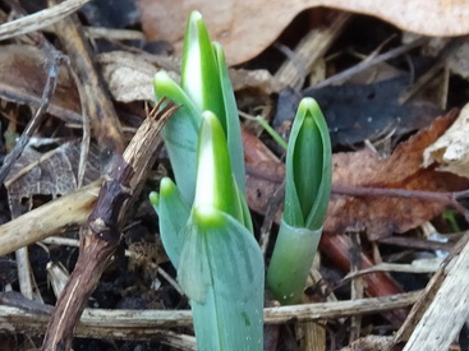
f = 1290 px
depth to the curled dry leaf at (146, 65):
8.9 inches
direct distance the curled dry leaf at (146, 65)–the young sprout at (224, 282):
2.8 inches
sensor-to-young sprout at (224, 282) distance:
6.5 inches
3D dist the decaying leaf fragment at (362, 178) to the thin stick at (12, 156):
2.4 inches
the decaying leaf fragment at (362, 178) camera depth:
8.7 inches
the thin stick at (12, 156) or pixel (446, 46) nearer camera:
the thin stick at (12, 156)
